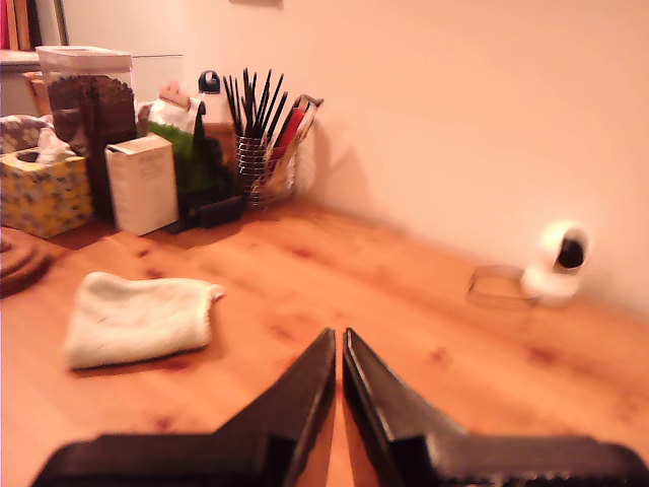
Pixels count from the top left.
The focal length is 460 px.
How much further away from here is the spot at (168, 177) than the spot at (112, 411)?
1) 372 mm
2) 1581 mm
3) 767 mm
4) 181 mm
1)
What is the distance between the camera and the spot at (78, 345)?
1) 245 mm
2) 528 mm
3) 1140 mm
2)
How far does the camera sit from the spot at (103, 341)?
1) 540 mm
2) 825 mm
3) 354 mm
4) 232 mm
1)
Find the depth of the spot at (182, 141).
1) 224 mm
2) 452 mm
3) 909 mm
3)
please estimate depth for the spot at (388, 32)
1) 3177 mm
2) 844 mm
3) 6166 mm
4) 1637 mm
2)
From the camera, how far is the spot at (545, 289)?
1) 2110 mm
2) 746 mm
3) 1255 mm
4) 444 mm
2)
